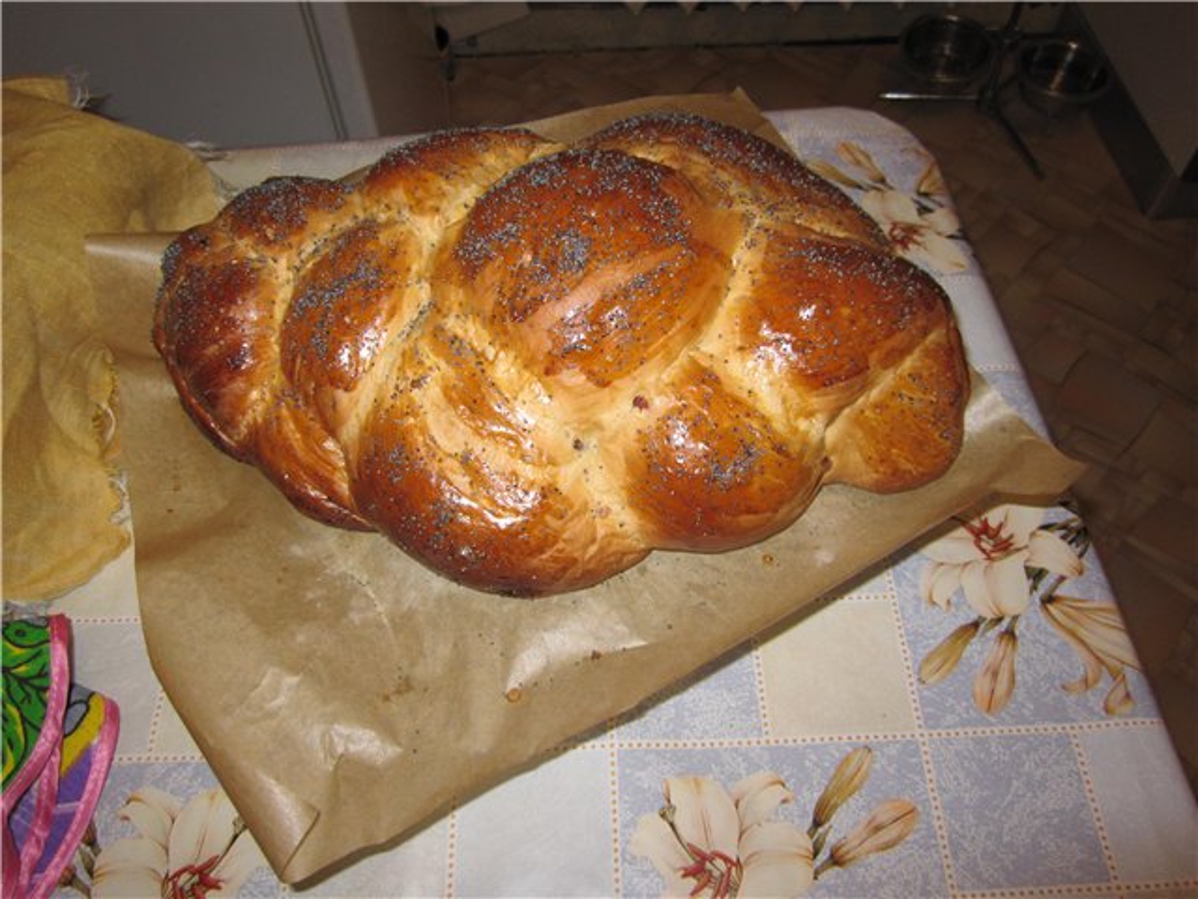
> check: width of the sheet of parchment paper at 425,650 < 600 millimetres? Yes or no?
Yes.
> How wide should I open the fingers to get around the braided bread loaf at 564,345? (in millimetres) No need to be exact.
185 millimetres.
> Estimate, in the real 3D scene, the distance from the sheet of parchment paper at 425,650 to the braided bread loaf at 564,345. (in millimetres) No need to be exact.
157 millimetres.
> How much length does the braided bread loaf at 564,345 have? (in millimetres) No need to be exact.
337 millimetres.
